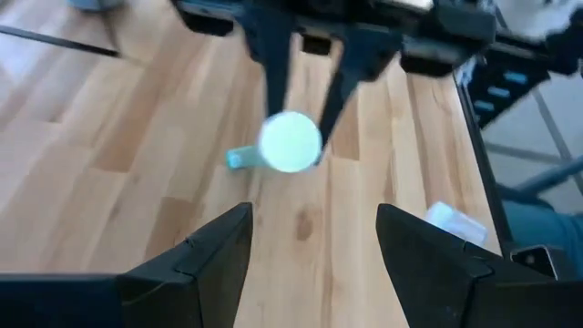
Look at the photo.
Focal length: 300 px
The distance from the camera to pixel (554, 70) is 59 centimetres.
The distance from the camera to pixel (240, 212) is 9 centimetres.
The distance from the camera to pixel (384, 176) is 38 centimetres.
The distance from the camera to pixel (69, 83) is 36 centimetres.
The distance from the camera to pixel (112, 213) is 29 centimetres.
